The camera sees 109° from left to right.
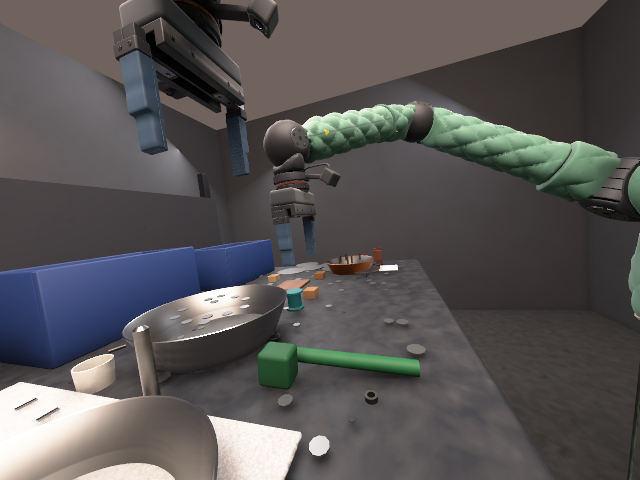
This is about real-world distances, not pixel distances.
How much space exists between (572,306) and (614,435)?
149.6 cm

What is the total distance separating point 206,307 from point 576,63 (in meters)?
3.17

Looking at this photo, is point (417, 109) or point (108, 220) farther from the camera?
point (108, 220)

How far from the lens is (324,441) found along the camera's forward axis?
279 millimetres

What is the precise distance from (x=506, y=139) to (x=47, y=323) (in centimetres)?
123.3

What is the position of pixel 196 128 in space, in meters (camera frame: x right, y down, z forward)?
(-1.409, -1.272, 2.608)

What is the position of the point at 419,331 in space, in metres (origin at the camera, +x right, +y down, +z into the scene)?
(0.231, 0.212, 0.531)

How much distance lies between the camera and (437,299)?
71.0 cm

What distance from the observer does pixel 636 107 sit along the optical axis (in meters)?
1.49

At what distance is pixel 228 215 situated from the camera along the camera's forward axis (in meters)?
2.99

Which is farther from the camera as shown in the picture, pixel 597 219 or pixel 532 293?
pixel 532 293

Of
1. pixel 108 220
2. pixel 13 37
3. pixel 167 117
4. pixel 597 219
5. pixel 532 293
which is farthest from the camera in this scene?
pixel 167 117

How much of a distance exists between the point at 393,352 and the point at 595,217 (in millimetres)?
2557

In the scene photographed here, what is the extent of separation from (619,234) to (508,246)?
0.64 m

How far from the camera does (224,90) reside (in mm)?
259

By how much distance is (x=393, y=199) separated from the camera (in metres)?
2.38

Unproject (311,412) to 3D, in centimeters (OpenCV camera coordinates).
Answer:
(-1.2, 25.3, 33.6)

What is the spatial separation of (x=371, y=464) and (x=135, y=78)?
0.44m

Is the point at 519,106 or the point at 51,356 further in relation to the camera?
the point at 519,106

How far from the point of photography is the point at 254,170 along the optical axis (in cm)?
281.7

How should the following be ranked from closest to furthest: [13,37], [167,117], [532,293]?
[13,37], [532,293], [167,117]

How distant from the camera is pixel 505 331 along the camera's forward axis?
182.0 centimetres

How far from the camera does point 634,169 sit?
0.48m
